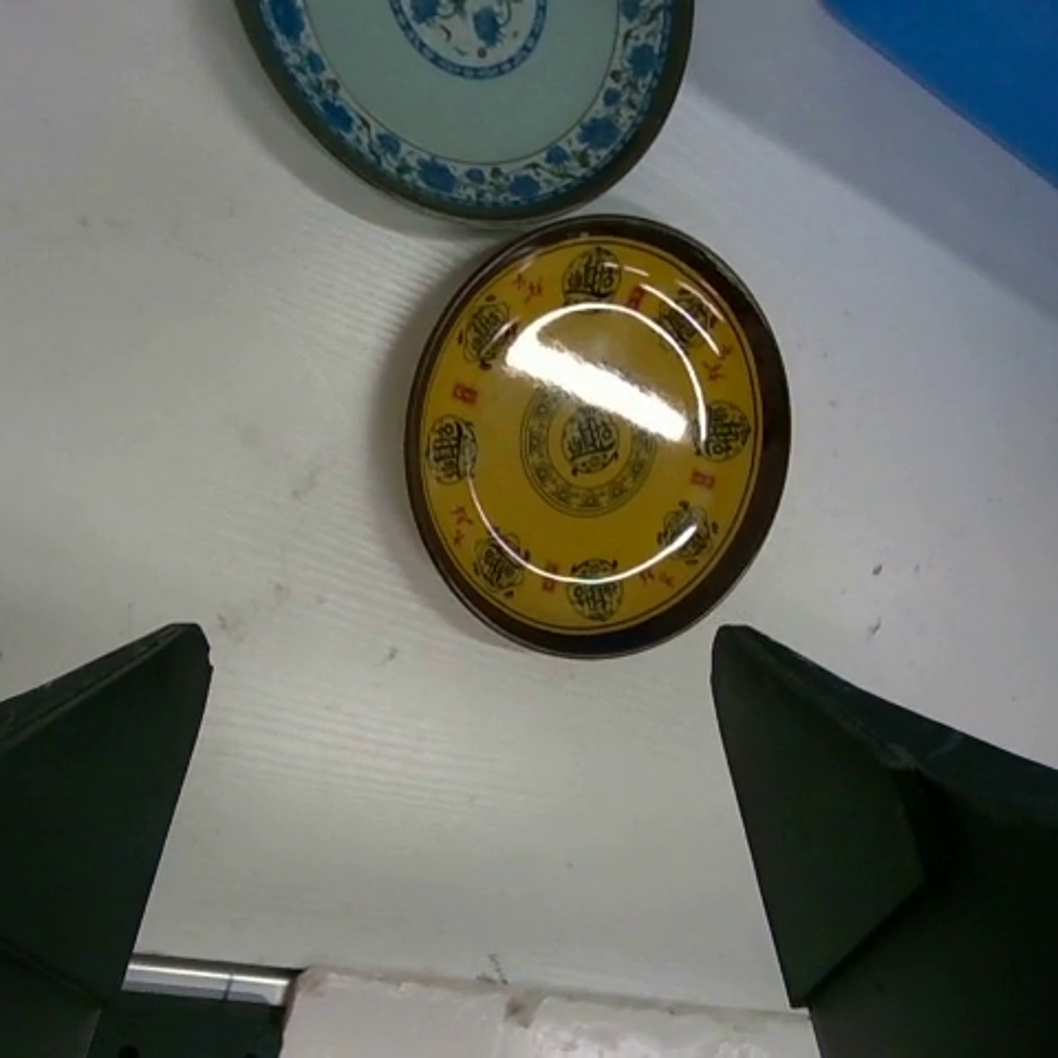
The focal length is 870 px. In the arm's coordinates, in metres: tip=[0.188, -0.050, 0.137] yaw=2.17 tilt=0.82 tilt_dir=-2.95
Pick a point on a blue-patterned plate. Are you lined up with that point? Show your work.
Blue-patterned plate: pixel (490, 111)
Spot straight below the gripper: (317, 533)
Gap right in the image ≈ 0.059 m
Gap up in the image ≈ 0.132 m
Image right, in the arm's axes = (cos(yaw), sin(yaw)) = (cos(2.17), sin(2.17)) = (-0.564, 0.826)
Image up, in the arm's axes = (-sin(yaw), cos(yaw)) = (-0.826, -0.564)
Move = gap right × image right + gap up × image up = 0.059 × (-0.564, 0.826) + 0.132 × (-0.826, -0.564) = (-0.142, -0.026) m
Goal = tip + move = (0.188, -0.050) + (-0.142, -0.026) = (0.046, -0.076) m
Length of the move = √((-0.142)² + (-0.026)²) = 0.144 m
Lined up (within 0.02 m)? 0.144 ≥ 0.02, so no
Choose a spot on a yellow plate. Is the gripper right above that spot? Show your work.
Yellow plate: pixel (598, 424)
Spot straight below the gripper: (317, 533)
Gap right in the image ≈ 0.100 m
Gap up in the image ≈ 0.032 m
Image right, in the arm's axes = (cos(yaw), sin(yaw)) = (cos(2.17), sin(2.17)) = (-0.564, 0.826)
Image up, in the arm's axes = (-sin(yaw), cos(yaw)) = (-0.826, -0.564)
Move = gap right × image right + gap up × image up = 0.100 × (-0.564, 0.826) + 0.032 × (-0.826, -0.564) = (-0.083, 0.065) m
Goal = tip + move = (0.188, -0.050) + (-0.083, 0.065) = (0.105, 0.015) m
Length of the move = √((-0.083)² + 0.065²) = 0.105 m
Lined up (within 0.02 m)? 0.105 ≥ 0.02, so no
